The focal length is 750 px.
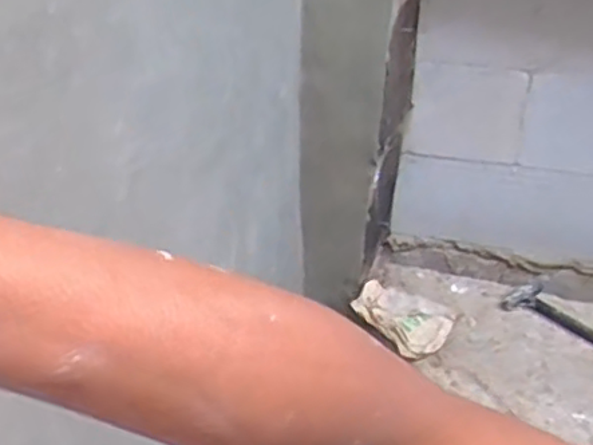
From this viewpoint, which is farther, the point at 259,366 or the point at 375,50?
the point at 375,50

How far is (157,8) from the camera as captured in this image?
710 millimetres

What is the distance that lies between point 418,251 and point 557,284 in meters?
0.299

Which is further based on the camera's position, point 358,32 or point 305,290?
point 305,290

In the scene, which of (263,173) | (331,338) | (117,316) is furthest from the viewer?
(263,173)

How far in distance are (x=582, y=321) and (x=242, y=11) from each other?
0.845 m

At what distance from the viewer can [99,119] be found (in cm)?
63.7

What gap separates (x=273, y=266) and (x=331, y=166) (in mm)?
203

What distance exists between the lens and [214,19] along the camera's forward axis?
85.9 cm

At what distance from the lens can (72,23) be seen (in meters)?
0.574

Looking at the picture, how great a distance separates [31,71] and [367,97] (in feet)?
2.604

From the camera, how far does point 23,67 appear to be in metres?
0.525

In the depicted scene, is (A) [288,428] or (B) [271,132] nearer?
(A) [288,428]

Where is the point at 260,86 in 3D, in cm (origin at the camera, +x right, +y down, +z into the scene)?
(-5.3, -19.8, 109.4)

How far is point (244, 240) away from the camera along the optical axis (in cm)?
109.1

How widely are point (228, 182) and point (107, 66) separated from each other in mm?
378

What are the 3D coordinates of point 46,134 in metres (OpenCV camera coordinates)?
(-0.187, -0.066, 0.561)

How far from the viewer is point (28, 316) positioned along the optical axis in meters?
0.226

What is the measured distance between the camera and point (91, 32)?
0.603 metres

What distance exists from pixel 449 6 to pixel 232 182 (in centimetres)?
68.7

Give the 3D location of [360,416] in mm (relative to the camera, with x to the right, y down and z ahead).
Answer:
(27, 81, 315)

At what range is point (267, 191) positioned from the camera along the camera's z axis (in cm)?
119.5

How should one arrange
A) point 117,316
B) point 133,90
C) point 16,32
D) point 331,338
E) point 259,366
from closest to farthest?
point 117,316 → point 259,366 → point 331,338 → point 16,32 → point 133,90
